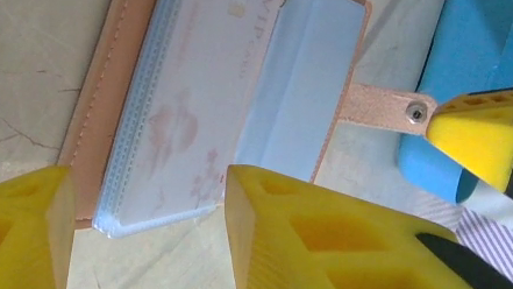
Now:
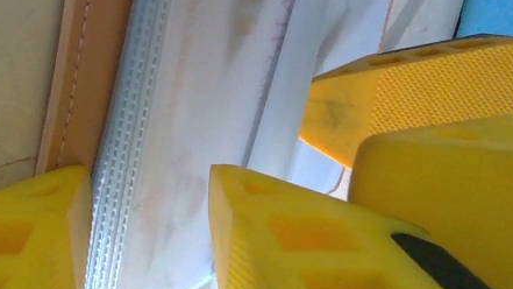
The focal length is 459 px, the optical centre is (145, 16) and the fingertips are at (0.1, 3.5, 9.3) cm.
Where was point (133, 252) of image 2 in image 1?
[141, 166]
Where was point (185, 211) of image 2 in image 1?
[181, 141]
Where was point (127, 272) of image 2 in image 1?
[138, 182]
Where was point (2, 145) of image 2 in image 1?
[63, 76]
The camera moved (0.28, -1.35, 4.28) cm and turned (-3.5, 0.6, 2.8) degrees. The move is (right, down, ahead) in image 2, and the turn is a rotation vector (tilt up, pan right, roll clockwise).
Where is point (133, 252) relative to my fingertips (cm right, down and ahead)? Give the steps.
Same point in image 1: (141, 166)
Lens distortion: small
Corrected for the turn = (141, 166) rotated by (3.5, -0.6, -2.8) degrees = (143, 136)
Shift in y = 136 - 252 = -116 px
Pixels from centre = 136 - 16 = 120 px
Depth = (focal length * move down - pixels from centre * move ahead) / shift = (459 * (-1.35) - 120 * 4.28) / (-116) = (-619.65 - 513.6) / (-116) = -1133.25 / (-116) = 9.8 cm
Right of the camera = (x - centre x) * depth / focal length = (133 - 145) * 9.8 / 459 = -0.3 cm
Down from the camera = (y - centre y) * depth / focal length = (252 - 16) * 9.8 / 459 = 5.0 cm
Offset = (right, down, depth) - fingertips = (-0.3, 5.0, 9.8) - (0.1, 3.5, 9.3) = (-0.4, 1.5, 0.5) cm
Between the fingers? maybe
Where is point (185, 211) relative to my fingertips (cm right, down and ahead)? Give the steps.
Same point in image 1: (181, 141)
Lens distortion: small
Corrected for the turn = (181, 141) rotated by (3.5, -0.6, -2.8) degrees = (181, 110)
Shift in y = 110 - 211 = -101 px
Pixels from centre = 110 - 16 = 94 px
Depth = (focal length * move down - pixels from centre * move ahead) / shift = (459 * (-1.35) - 94 * 4.28) / (-101) = (-619.65 - 402.32) / (-101) = -1021.97 / (-101) = 10.1 cm
Right of the camera = (x - centre x) * depth / focal length = (185 - 145) * 10.1 / 459 = 0.9 cm
Down from the camera = (y - centre y) * depth / focal length = (211 - 16) * 10.1 / 459 = 4.3 cm
Offset = (right, down, depth) - fingertips = (0.9, 4.3, 10.1) - (0.1, 3.5, 9.3) = (0.8, 0.8, 0.8) cm
Between the fingers? maybe
